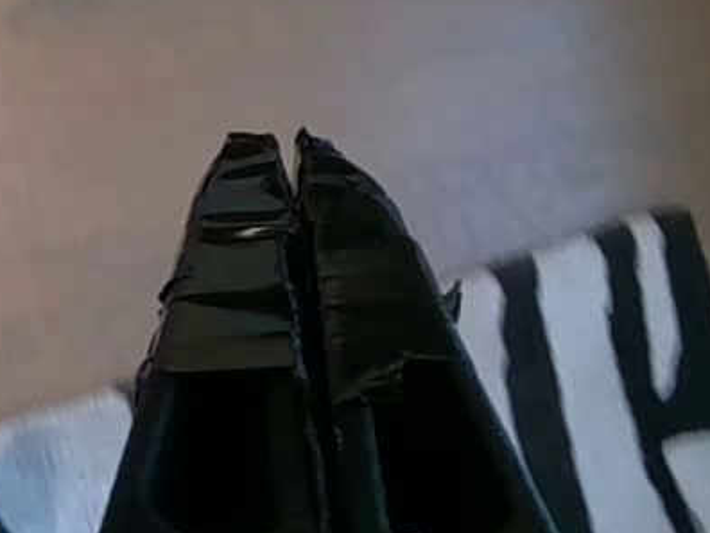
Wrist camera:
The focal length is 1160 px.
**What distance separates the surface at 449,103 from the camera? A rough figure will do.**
I'd estimate 75 cm.

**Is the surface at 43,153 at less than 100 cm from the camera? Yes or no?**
yes

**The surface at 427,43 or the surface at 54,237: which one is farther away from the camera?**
The farther one is the surface at 427,43.

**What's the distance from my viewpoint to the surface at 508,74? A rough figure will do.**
About 77 cm from the camera.

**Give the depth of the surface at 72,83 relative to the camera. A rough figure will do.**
Depth: 64 cm.

